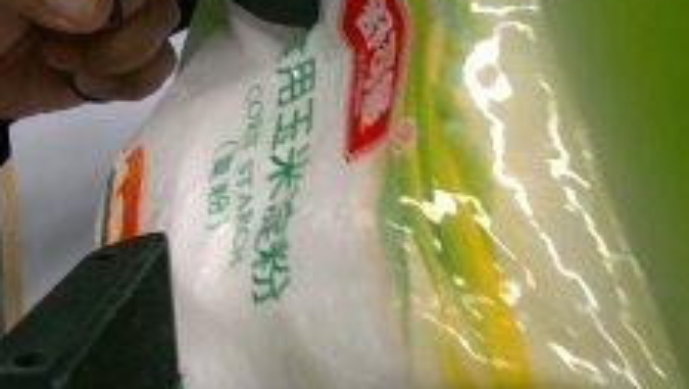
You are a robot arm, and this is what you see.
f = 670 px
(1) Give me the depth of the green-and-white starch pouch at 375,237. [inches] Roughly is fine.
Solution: 4 in
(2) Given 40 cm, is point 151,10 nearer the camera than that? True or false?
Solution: true
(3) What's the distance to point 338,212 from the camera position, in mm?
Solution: 112 mm
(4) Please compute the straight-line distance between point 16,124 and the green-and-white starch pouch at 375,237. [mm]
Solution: 390 mm
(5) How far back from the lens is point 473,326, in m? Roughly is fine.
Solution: 0.09 m
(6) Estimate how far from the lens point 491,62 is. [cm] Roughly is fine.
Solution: 9 cm
